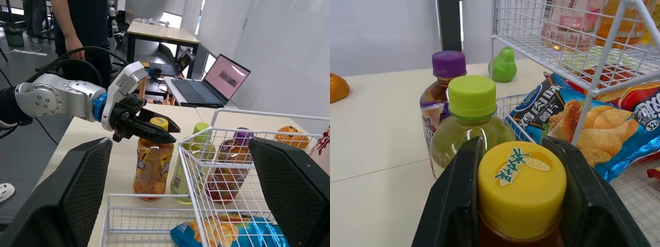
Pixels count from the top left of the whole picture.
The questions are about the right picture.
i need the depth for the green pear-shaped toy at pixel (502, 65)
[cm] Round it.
51
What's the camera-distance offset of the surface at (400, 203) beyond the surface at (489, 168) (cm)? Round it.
15
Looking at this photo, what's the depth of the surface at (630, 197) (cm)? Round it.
24
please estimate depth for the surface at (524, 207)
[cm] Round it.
6
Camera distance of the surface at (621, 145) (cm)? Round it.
20
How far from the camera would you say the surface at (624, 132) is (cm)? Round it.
19
